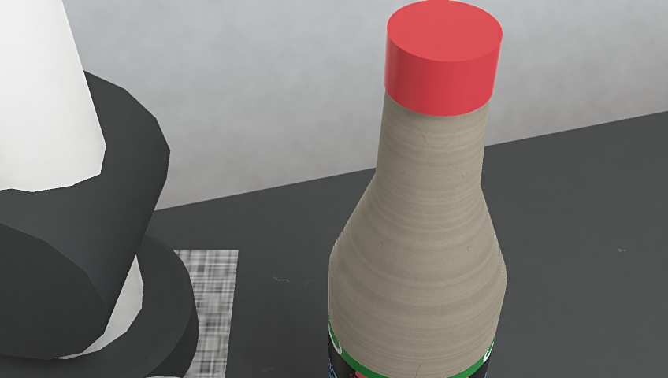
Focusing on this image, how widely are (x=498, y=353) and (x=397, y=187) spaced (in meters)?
0.211

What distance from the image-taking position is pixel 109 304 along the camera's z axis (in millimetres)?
321

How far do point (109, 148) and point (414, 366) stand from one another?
0.521ft

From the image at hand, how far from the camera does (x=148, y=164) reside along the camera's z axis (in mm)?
356

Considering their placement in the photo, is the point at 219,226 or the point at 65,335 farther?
the point at 219,226

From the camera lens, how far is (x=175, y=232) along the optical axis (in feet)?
1.560

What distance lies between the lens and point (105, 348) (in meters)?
0.372

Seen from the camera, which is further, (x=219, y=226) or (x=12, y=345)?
(x=219, y=226)

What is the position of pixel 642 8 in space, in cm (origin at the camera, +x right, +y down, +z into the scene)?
(35.3, -20.7, 92.5)

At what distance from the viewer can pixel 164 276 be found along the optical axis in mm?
404

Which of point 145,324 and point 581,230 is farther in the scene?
point 581,230

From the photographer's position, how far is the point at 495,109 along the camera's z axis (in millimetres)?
965

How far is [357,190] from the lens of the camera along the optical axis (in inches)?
19.79

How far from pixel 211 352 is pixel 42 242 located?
0.144m

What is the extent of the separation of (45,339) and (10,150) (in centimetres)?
8.9

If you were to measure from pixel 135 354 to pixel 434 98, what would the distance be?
0.223 m

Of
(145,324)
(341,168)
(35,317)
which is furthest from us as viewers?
(341,168)

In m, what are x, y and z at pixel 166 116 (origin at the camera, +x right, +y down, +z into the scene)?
(-0.173, -0.075, 0.836)

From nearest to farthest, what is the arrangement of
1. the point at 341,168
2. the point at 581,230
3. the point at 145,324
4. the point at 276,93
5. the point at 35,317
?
the point at 35,317 < the point at 145,324 < the point at 581,230 < the point at 276,93 < the point at 341,168

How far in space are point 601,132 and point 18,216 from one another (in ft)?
1.288

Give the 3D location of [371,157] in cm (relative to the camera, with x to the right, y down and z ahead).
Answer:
(4.4, -3.8, 95.8)

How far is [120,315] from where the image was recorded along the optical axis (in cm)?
37.0

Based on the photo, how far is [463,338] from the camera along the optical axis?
0.256 m
